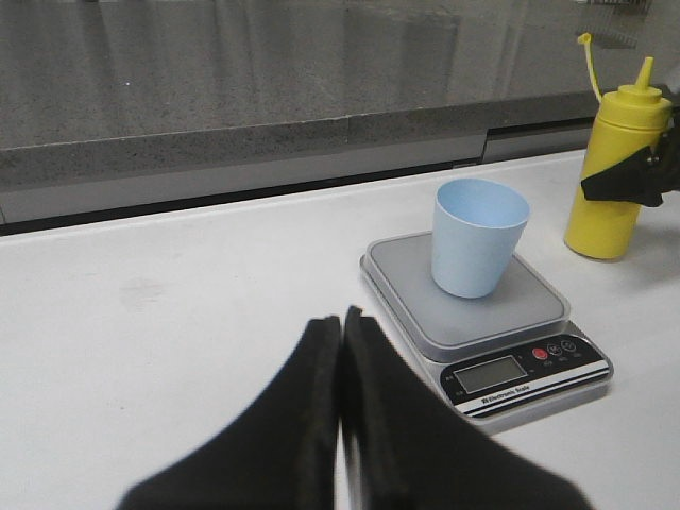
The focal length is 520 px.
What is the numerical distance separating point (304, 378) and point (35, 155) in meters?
0.51

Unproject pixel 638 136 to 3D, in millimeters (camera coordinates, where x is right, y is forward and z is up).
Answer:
(268, 474, 86)

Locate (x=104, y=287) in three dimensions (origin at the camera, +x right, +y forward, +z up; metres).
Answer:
(-0.219, 0.486, -0.052)

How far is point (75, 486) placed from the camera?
33.3 centimetres

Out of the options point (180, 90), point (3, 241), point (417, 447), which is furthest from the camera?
point (180, 90)

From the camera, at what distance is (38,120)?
0.55 meters

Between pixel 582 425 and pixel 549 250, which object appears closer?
pixel 582 425

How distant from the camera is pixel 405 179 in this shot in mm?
693

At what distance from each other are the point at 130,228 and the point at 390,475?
1.825ft

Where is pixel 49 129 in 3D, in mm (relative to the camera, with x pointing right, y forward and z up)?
(-296, 533, 104)

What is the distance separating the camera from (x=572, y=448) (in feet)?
1.24

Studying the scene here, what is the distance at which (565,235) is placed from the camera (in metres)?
0.59

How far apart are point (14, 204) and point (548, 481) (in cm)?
59.4

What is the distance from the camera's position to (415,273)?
472mm

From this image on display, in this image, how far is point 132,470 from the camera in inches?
13.55

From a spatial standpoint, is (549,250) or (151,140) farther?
(549,250)

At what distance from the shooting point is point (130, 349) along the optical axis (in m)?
0.43

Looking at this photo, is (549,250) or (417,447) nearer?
(417,447)

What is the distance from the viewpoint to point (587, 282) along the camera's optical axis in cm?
53.7

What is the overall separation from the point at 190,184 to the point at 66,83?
0.21 metres

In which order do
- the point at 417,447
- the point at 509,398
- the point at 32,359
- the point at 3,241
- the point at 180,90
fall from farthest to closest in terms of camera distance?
the point at 180,90
the point at 3,241
the point at 32,359
the point at 509,398
the point at 417,447

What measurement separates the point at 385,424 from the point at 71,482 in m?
0.34

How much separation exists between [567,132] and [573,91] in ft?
0.24
